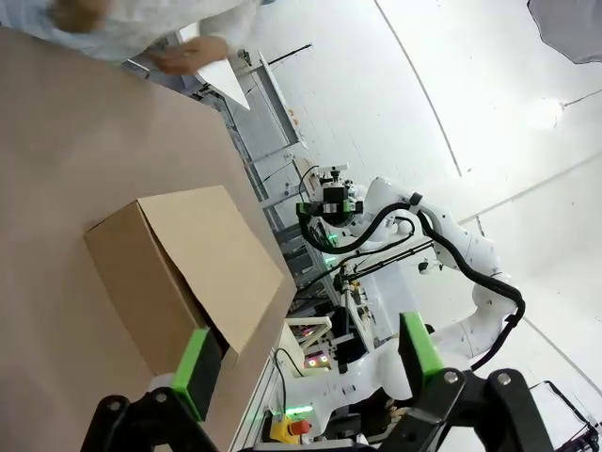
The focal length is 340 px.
What distance separates the spot at (532, 185) from the camera? In m, please. Return JSON. Answer: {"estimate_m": 3.62}
the spot at (407, 18) further than 7.4 m from cam
Return JSON. Answer: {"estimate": false}
how far away is the spot at (530, 225) from the camera in this shot
In m, please. Return JSON. Answer: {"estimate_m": 3.69}
Estimate the camera's range to the spot at (38, 182). In m, please. Return JSON. Answer: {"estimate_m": 0.26}
Camera distance of the spot at (293, 109)? In m, please. Return JSON. Answer: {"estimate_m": 4.01}
distance from camera to the spot at (470, 95)? In m, please. Return JSON. Answer: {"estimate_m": 3.64}
